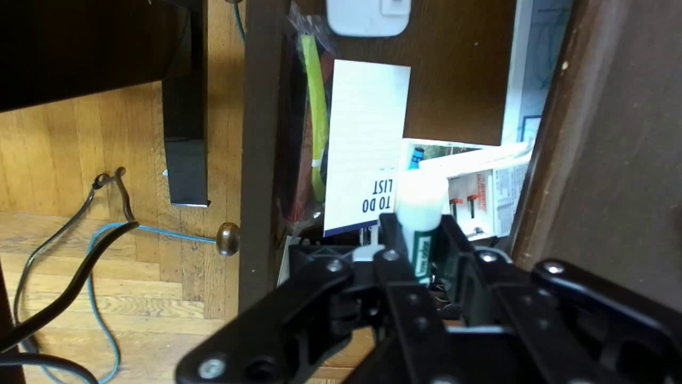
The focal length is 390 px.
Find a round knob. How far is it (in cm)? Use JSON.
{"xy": [228, 231], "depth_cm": 30.6}
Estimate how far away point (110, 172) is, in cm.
87.2
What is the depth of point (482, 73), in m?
0.306
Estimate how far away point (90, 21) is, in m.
0.335
